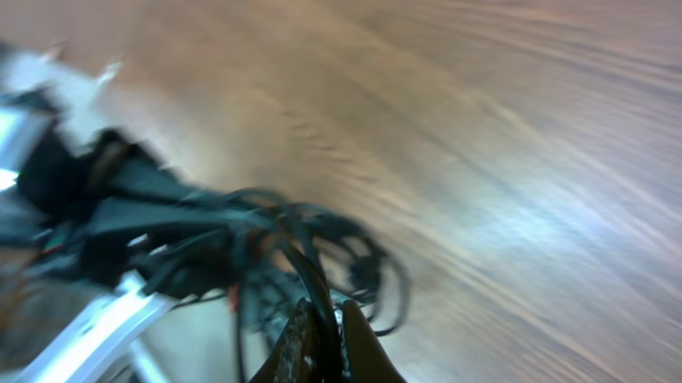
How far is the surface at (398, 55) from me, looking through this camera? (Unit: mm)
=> roughly 477 mm
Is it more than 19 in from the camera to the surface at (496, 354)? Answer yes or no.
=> no
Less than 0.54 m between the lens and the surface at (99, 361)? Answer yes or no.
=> yes
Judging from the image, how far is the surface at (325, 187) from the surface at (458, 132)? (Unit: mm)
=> roughly 191 mm
